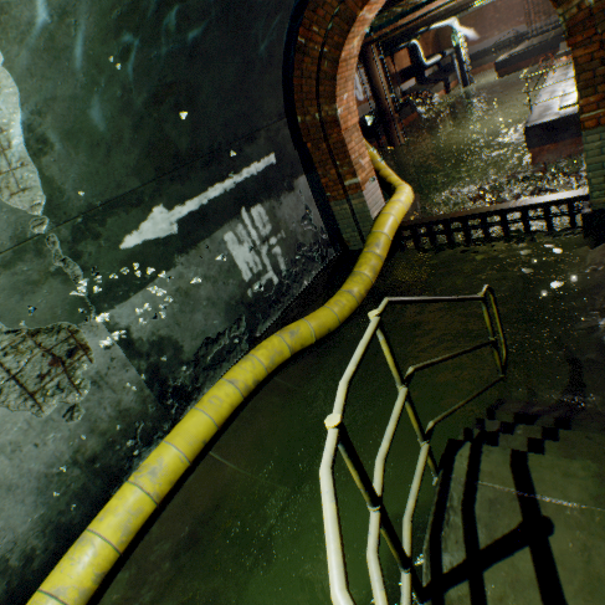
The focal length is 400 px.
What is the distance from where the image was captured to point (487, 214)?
630cm

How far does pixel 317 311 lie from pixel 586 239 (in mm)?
3905

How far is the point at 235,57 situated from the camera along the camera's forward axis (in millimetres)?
4857

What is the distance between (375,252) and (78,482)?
4.96 metres

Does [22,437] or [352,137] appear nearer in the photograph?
[22,437]

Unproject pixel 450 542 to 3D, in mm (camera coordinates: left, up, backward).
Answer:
(-808, -1300, -2227)

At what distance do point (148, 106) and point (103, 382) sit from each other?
9.52ft

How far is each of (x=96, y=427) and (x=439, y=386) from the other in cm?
366

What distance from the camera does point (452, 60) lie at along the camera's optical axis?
37996 mm

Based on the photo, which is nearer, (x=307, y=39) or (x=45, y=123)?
(x=45, y=123)

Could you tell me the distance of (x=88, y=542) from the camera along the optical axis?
11.6ft

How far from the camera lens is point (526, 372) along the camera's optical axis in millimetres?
4085

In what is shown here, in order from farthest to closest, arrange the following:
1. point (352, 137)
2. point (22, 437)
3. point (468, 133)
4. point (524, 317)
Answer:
point (468, 133), point (352, 137), point (524, 317), point (22, 437)

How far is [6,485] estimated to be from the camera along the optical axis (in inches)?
132

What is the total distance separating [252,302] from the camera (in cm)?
576

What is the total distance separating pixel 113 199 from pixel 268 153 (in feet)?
8.93

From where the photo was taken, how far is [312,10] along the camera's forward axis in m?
5.47

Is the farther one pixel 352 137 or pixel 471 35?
pixel 471 35

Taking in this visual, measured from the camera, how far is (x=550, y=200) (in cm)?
572

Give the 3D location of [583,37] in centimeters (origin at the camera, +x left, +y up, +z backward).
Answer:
(-318, 300, -436)

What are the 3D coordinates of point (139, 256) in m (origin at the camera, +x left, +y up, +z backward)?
(1.81, 0.52, -4.41)

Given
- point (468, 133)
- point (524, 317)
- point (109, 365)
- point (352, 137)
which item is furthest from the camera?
point (468, 133)

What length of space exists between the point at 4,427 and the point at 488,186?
84.4 ft
